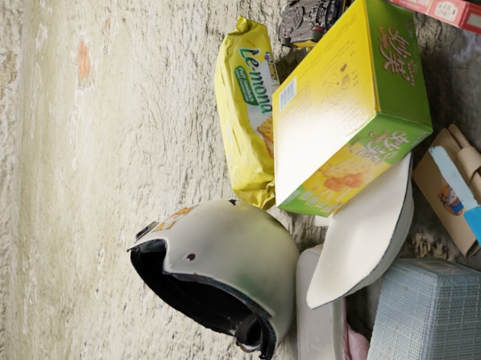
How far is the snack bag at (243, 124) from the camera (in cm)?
102.5
